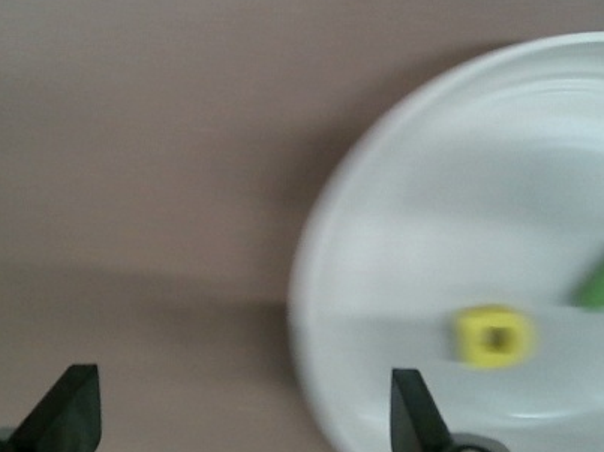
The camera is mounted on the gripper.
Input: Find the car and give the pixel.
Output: I can't spot any car.
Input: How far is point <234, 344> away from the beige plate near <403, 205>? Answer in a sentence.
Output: The beige plate near <403, 205> lies at a distance from point <234, 344> of about 9.3 cm.
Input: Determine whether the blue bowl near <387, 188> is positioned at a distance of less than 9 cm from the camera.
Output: I don't see the blue bowl anywhere in the frame.
